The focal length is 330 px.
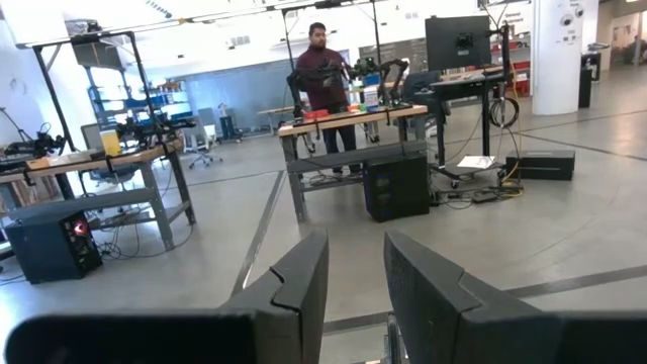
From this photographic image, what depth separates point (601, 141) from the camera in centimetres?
309.2

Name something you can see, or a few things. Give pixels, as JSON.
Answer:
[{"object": "person", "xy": [319, 96]}]

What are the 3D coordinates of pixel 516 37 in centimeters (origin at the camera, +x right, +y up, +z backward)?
(274.5, 213.0, -469.1)

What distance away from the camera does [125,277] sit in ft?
7.61

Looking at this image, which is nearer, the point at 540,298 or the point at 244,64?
the point at 540,298

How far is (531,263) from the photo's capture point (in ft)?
5.40

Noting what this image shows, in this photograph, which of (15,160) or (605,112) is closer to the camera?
(15,160)

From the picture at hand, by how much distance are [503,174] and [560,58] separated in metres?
2.51

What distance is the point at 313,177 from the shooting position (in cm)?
299.8

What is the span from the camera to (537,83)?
14.136ft

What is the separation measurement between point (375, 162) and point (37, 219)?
8.057ft

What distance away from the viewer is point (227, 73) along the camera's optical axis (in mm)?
4710

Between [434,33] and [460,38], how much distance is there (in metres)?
0.21

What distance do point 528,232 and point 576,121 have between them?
2.79 meters

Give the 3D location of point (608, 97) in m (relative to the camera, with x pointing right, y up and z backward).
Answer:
(3.993, 1.240, -4.588)

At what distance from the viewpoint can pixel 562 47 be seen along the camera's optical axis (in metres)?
4.04

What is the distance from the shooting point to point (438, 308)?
0.218 feet

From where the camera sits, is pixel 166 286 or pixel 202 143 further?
pixel 202 143
